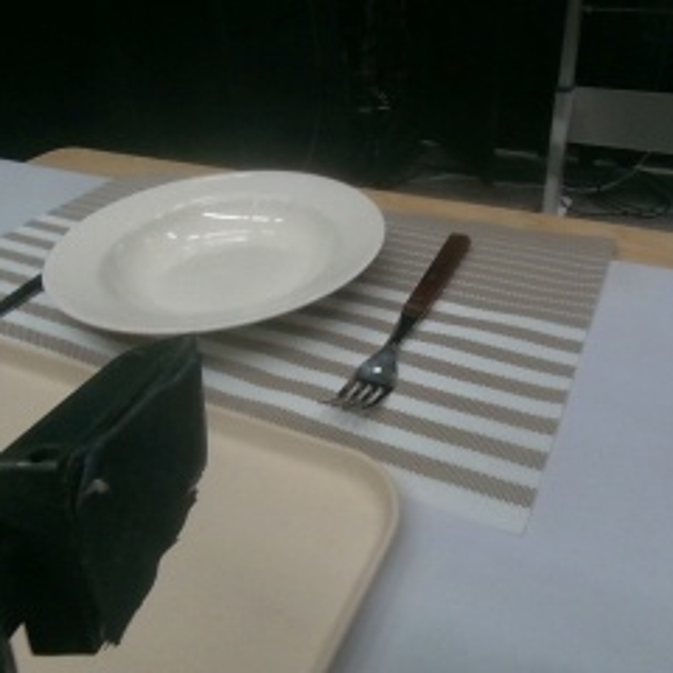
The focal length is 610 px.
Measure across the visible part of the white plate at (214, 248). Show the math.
Real size ≈ 20.8 cm
Opposite edges: (43, 286), (381, 219)
Size in the image = √((381 - 43)² + (286 - 219)²) = 345 px
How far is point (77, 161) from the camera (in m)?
0.673
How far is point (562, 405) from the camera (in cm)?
30.5
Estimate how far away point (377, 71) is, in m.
1.896
